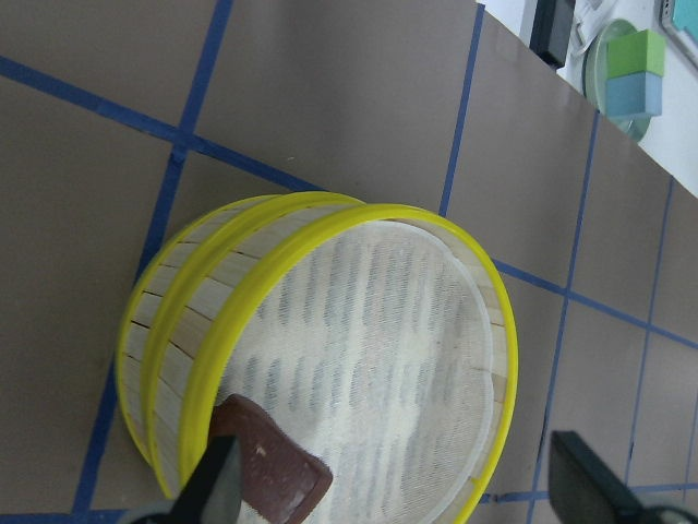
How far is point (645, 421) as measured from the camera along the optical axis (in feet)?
2.462

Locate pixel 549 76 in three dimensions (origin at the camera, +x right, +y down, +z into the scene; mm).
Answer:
(219, -207, 565)

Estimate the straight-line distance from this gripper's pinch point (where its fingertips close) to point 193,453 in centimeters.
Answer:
9.8

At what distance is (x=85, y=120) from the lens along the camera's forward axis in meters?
0.290

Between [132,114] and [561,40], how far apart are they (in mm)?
564

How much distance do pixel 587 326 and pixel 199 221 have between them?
51.6 cm

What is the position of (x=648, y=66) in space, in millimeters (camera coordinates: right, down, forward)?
(430, -285, 734)

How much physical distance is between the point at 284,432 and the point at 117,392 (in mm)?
119

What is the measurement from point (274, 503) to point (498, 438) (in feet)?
0.544

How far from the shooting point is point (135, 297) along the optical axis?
0.984 ft

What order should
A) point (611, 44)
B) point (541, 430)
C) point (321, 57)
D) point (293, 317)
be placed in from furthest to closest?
point (611, 44)
point (541, 430)
point (321, 57)
point (293, 317)

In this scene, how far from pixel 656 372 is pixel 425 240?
0.645m

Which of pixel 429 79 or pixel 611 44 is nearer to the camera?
pixel 429 79

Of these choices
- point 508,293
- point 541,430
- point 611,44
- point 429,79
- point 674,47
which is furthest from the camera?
point 674,47

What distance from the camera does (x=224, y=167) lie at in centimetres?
34.1

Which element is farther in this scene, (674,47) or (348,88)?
(674,47)

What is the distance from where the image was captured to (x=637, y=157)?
70.4 centimetres

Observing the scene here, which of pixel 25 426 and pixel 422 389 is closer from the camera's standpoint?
pixel 25 426

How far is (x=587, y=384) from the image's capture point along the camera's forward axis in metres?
0.642

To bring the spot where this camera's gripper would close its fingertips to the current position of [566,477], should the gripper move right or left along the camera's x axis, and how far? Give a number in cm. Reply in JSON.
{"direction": "right", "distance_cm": 4.5}

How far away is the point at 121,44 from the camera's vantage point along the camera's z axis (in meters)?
0.299

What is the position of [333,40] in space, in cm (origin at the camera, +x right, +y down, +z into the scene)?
(-1.6, -17.0, 38.9)

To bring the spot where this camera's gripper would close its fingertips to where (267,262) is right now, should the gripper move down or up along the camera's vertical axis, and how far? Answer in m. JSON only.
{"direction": "up", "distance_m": 0.058}

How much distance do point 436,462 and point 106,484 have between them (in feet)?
0.686

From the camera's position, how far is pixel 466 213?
1.606 ft

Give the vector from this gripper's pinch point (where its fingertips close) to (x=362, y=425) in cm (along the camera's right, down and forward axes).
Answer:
(-0.6, 4.3, 15.0)

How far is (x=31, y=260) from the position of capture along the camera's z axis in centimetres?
27.6
